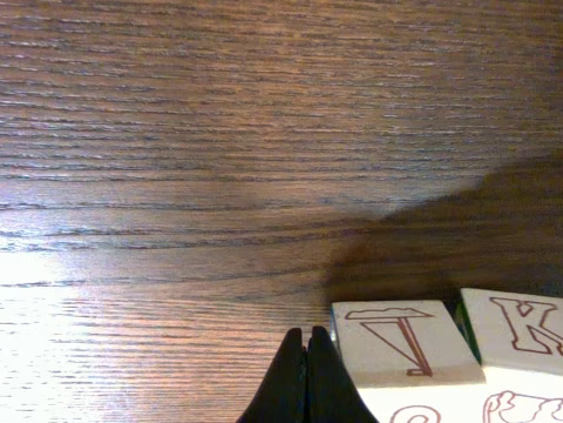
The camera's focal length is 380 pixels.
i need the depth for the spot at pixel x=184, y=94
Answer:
The spot at pixel x=184, y=94 sits about 0.084 metres away.
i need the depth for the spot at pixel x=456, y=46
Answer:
The spot at pixel x=456, y=46 sits about 0.081 metres away.
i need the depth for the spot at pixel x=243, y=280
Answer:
The spot at pixel x=243, y=280 sits about 0.102 metres away.
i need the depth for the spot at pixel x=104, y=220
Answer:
The spot at pixel x=104, y=220 sits about 0.094 metres away.
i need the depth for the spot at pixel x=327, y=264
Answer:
The spot at pixel x=327, y=264 sits about 0.101 metres away.
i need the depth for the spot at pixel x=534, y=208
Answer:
The spot at pixel x=534, y=208 sits about 0.097 metres away.
